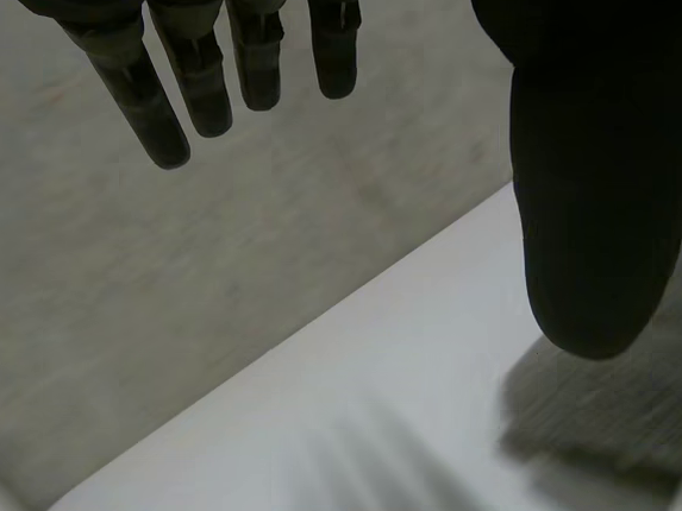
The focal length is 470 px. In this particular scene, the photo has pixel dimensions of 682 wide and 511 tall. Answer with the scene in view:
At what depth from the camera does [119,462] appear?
1.909 ft

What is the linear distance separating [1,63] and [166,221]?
9.65 inches

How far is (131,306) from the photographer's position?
59.6cm

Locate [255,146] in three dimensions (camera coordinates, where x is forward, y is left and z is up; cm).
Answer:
(62.5, 11.4, 14.5)

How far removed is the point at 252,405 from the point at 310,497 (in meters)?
0.203

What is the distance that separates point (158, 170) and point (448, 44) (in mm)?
455

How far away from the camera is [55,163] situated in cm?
55.6

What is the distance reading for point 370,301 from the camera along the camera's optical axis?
0.610 metres

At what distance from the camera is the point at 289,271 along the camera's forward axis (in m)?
0.654

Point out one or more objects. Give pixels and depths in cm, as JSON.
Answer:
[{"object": "grey concrete wall", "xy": [205, 270], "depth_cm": 61.9}]

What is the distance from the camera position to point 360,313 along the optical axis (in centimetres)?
59.1

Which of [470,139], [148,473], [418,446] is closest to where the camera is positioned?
[418,446]

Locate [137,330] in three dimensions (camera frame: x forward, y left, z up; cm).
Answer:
(60.0, 26.1, -9.7)

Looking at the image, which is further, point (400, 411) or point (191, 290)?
point (191, 290)

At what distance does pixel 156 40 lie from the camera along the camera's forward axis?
22.63 inches

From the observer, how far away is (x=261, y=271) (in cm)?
64.2

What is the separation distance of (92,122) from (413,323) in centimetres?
44.6

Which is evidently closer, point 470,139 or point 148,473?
point 148,473
